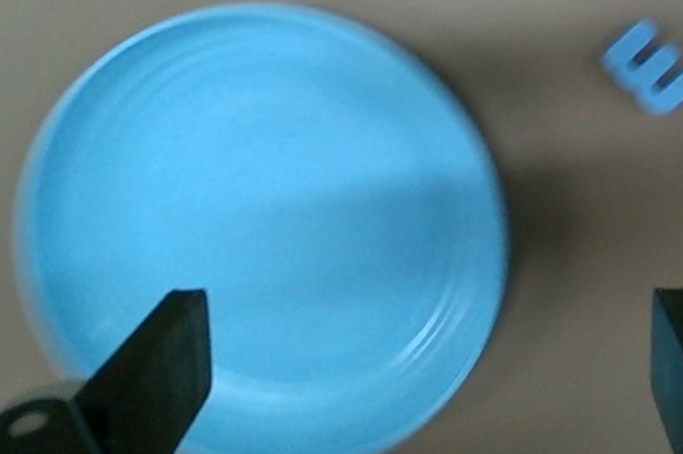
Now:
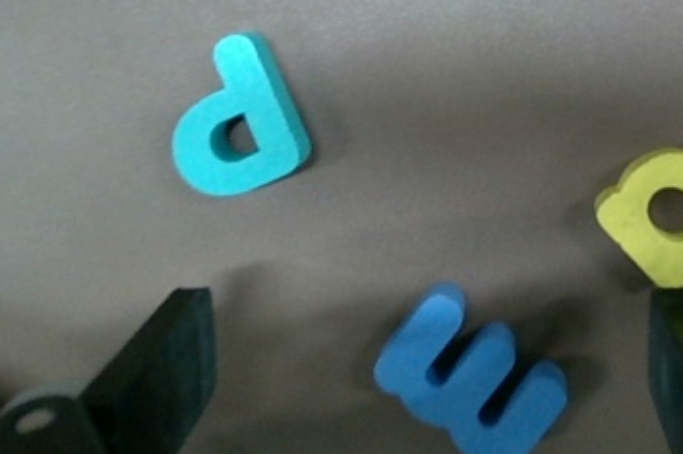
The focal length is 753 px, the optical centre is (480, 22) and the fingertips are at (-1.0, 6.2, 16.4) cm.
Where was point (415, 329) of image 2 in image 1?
[630, 36]
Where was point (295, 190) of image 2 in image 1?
out of view
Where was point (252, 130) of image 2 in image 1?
out of view
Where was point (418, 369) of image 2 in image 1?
[626, 59]
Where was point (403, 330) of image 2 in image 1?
[624, 36]
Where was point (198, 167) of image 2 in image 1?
out of view
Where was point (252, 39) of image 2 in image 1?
out of view
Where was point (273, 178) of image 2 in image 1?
out of view
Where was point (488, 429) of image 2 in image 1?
[655, 95]
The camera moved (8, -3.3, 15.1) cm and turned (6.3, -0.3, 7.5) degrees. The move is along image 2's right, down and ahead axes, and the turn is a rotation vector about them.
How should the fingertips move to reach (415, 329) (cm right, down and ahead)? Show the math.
Same point in image 1: (630, 36)
Lens distortion: small
Corrected for the turn = (630, 36) rotated by (-6.3, 0.3, -7.5) degrees = (641, 99)
Parallax in y = 99 − 329 = -230 px
Pixels from centre = 99 − 22 = 77 px
Depth = (focal length × move down − pixels from centre × move ahead) ÷ parallax = (753 × (-3.3) − 77 × 15.1) ÷ (-230) = (-2484.9 − 1162.7) ÷ (-230) = -3647.6 ÷ (-230) = 15.9 cm
Right of the camera = (x − centre x) × depth ÷ focal length = (415 − 480) × 15.9 ÷ 753 = -1.4 cm
Down from the camera = (y − centre y) × depth ÷ focal length = (329 − 22) × 15.9 ÷ 753 = 6.5 cm
From the fingertips = (right, down, depth) − fingertips = (-1.4, 6.5, 15.9) − (-1.0, 6.2, 16.4) = (-0.4, 0.3, -0.5) cm
Would the fingertips close on that exact spot? yes
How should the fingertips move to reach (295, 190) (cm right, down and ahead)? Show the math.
Same point in image 1: out of view, so can't triangulate
Estimated depth ≈ 16.3 cm
Right of the camera = (x − centre x) × depth ÷ focal length = (295 − 480) × 16.3 ÷ 753 = -4.0 cm
Down from the camera = (y − centre y) × depth ÷ focal length = (190 − 22) × 16.3 ÷ 753 = 3.6 cm
From the fingertips = (right, down, depth) − fingertips = (-4.0, 3.6, 16.3) − (-1.0, 6.2, 16.4) = (-3.0, -2.6, -0.1) cm
Would the fingertips close on that exact spot? no
